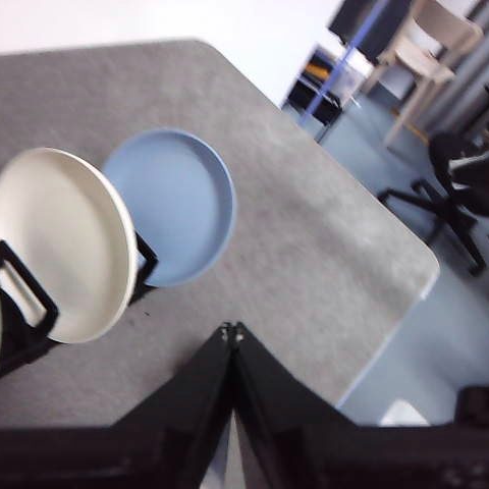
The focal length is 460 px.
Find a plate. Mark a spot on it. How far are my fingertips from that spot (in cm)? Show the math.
Where the fingertips would meet: at (231, 338), depth ≈ 13.3 cm
Plate: at (173, 180), depth ≈ 59.9 cm
Ahead = object depth - fingertip depth = 59.9 - 13.3 = 46.6 cm
Right of the fingertips ≈ -7.5 cm
Down from the fingertips ≈ -11.1 cm
Straight-line distance = sqrt(ahead^2 + right^2 + down^2) = sqrt(46.6^2 + (-7.5)^2 + (-11.1)^2) = 48.5 cm
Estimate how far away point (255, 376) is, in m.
0.097
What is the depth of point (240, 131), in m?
0.957
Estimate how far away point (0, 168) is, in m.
0.648
